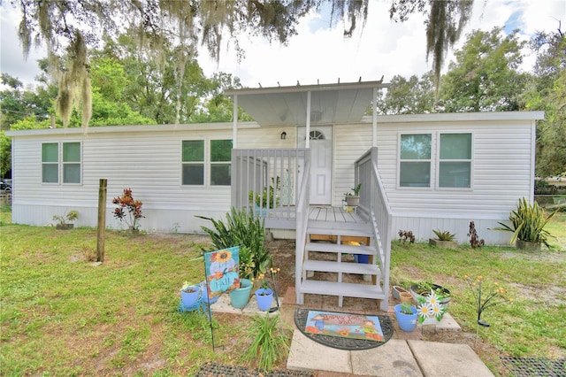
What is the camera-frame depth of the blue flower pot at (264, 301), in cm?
271.3
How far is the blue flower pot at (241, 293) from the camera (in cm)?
276.6
